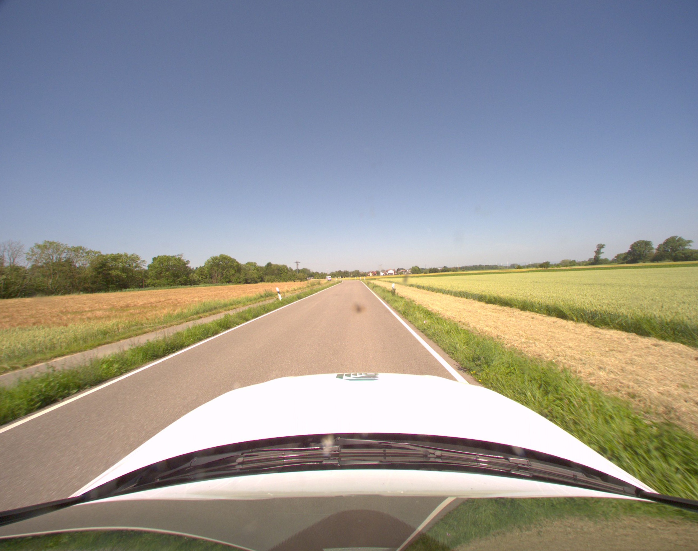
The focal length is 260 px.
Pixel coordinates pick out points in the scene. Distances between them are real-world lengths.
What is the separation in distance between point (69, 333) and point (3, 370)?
143 inches

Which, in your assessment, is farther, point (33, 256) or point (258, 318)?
point (33, 256)

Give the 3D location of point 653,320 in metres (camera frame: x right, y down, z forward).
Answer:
(8.32, 1.26, 7.27)

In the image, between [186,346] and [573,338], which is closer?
[186,346]

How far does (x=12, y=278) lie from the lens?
65.7 meters

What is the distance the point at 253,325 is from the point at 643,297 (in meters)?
17.0

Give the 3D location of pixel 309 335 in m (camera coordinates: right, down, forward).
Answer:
(-1.17, 1.58, 6.81)

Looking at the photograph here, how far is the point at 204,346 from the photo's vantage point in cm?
649

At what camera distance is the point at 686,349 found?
5.99 metres

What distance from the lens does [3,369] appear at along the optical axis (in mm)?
6030

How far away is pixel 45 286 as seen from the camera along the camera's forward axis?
71.4 m

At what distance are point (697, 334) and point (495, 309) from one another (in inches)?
293

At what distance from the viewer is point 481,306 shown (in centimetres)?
1490

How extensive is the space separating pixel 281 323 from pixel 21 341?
791 cm

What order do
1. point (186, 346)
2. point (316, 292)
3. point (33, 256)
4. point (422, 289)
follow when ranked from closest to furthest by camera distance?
point (186, 346), point (316, 292), point (422, 289), point (33, 256)

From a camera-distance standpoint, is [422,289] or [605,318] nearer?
[605,318]

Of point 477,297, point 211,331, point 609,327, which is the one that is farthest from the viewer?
point 477,297

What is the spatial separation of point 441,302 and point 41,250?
336 feet

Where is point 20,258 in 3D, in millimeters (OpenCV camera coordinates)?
(-82513, -3678, 64553)

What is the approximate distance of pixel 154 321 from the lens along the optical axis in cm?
1236

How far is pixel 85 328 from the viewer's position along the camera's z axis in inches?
375

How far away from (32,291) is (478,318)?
103813 millimetres

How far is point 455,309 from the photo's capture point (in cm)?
1332
